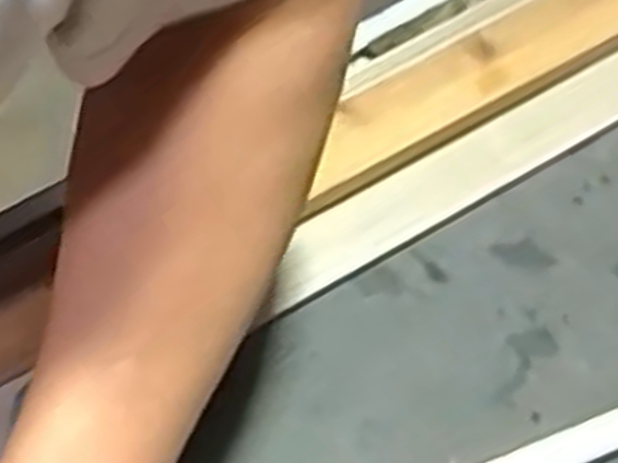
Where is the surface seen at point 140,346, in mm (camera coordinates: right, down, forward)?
(-57, 39, 318)

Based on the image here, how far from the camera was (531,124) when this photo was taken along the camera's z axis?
0.623 m

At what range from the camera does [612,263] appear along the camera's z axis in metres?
0.582

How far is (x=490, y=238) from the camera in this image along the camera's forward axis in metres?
0.569

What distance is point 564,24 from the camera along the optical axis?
0.623m

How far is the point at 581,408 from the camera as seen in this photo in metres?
0.522

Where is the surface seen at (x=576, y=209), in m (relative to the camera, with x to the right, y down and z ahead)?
(0.139, -0.009, 0.595)

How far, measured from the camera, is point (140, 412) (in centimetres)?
32.3

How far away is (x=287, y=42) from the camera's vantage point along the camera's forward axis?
31.5 centimetres

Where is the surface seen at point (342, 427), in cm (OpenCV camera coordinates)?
(1.5, 10.0, 49.6)

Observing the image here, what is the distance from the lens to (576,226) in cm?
58.9

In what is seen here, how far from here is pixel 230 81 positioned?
0.312 meters
